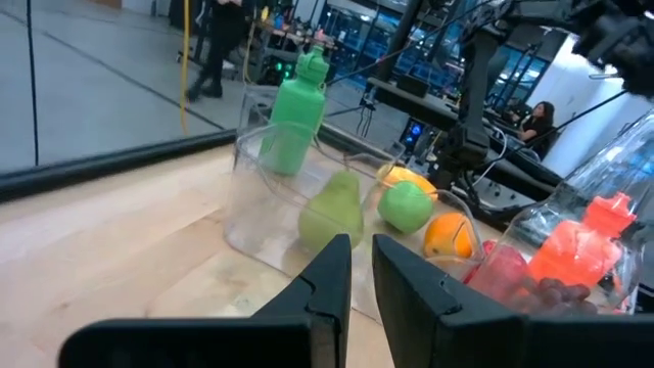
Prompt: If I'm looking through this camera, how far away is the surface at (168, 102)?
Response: Around 2761 millimetres.

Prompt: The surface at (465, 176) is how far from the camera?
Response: Around 735 millimetres.

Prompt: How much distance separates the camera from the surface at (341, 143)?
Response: Around 759 millimetres.

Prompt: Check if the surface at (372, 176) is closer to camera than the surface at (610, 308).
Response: No.

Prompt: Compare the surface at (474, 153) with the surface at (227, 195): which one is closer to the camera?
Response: The surface at (227, 195).

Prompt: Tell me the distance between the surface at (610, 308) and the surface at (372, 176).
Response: Around 319 millimetres.

